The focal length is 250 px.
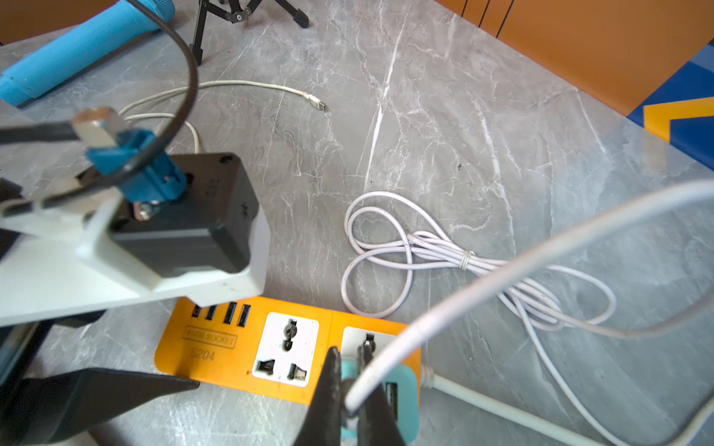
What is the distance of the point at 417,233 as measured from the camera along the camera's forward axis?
22.2 cm

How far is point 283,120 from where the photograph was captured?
0.288 m

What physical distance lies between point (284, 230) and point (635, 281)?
29.5 cm

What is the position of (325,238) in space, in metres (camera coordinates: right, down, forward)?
(-0.021, 0.017, 0.221)

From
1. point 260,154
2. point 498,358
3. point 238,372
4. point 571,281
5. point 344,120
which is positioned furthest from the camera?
point 344,120

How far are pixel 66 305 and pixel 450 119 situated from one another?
13.01 inches

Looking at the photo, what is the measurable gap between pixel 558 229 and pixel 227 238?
27.2 centimetres

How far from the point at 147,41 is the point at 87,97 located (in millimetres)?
120

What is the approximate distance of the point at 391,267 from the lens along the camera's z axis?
208mm

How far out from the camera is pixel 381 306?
194 millimetres

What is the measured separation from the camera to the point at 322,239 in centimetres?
22.0

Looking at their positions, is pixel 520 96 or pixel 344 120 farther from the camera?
pixel 520 96

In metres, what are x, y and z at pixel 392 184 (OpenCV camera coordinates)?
(0.043, -0.031, 0.248)

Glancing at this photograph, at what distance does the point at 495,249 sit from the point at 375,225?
0.106m

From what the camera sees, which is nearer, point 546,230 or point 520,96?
point 546,230

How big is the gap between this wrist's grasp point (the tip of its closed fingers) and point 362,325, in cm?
6.6

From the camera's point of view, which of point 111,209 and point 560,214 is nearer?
point 111,209

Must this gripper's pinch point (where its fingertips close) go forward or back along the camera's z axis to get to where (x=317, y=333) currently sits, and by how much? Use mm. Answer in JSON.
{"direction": "forward", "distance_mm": 62}

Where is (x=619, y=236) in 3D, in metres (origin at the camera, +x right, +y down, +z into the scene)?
(0.242, 0.016, 0.223)

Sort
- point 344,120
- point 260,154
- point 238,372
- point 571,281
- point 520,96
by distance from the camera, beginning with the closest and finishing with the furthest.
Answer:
point 238,372 < point 571,281 < point 260,154 < point 344,120 < point 520,96

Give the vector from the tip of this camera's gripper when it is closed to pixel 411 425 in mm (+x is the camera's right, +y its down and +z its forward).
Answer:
(24, 27, 5)

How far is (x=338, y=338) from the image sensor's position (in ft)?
0.511

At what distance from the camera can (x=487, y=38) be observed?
1.229 ft

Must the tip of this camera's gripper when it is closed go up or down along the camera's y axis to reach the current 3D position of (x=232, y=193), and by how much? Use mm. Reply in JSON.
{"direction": "up", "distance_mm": 58}

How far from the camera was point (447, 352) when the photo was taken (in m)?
0.179

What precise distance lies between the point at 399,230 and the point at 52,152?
0.369 m

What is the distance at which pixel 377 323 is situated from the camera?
0.526 feet
